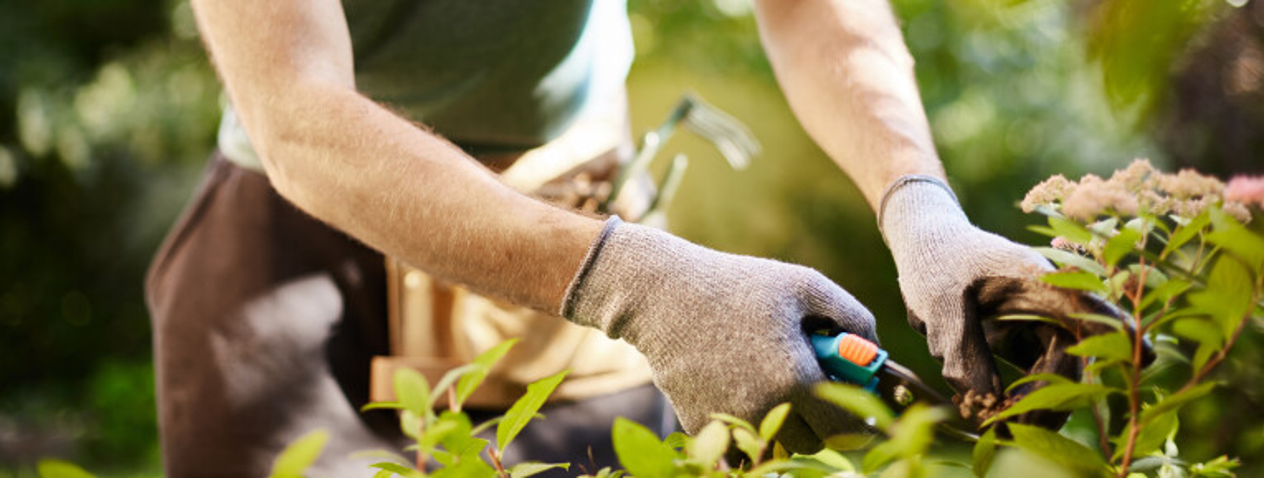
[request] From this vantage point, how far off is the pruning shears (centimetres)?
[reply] 106.6
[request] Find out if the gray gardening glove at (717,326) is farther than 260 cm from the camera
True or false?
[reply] False.
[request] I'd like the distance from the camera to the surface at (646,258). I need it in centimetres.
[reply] 108.8
